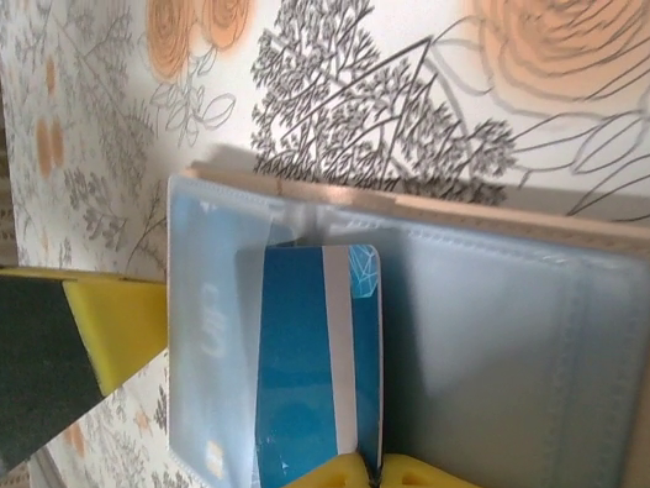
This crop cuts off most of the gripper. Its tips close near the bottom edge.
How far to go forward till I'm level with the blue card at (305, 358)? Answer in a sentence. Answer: The approach depth from the fingertips to the blue card at (305, 358) is about 0.7 inches.
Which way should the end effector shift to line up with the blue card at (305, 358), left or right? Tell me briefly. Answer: The blue card at (305, 358) lies to the gripper's left.
